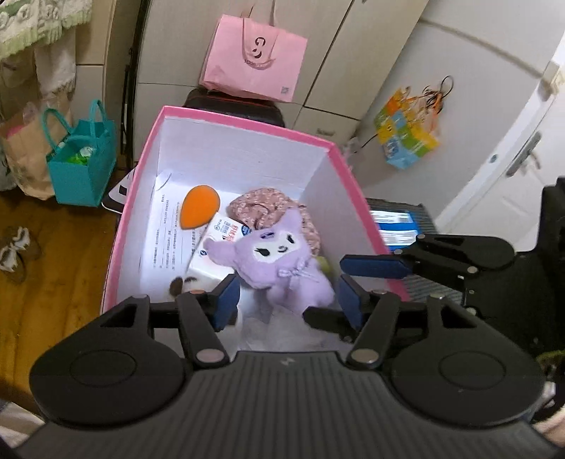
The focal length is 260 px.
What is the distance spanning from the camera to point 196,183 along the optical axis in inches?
12.34

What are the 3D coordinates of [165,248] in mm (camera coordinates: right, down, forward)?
(-122, 31, 249)

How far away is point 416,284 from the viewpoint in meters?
0.363

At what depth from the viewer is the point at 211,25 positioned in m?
0.689

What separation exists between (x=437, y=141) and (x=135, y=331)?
1010mm

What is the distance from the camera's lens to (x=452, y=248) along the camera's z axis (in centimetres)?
16.5

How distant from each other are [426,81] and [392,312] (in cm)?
112.8

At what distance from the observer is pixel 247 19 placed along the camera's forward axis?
0.676 metres

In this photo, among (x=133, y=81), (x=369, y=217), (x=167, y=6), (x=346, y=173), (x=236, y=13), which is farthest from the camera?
(x=133, y=81)

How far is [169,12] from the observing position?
600 millimetres

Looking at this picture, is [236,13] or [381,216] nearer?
[381,216]

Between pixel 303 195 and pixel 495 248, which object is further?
pixel 303 195

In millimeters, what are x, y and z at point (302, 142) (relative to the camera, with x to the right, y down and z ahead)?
(20, -88, 299)

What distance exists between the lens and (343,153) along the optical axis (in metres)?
1.245

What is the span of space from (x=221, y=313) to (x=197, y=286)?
0.074 metres

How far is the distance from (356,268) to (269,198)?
0.489ft

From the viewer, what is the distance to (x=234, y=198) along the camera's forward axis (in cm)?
33.3

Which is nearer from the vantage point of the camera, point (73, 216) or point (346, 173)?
point (346, 173)

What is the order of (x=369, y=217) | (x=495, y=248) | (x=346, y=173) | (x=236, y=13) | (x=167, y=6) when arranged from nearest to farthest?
1. (x=495, y=248)
2. (x=369, y=217)
3. (x=346, y=173)
4. (x=167, y=6)
5. (x=236, y=13)

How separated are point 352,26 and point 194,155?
0.944 m

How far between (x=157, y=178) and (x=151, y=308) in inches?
9.60

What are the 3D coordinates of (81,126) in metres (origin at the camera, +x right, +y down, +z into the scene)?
(-0.765, -0.347, 0.726)

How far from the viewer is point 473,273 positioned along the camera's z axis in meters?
0.135
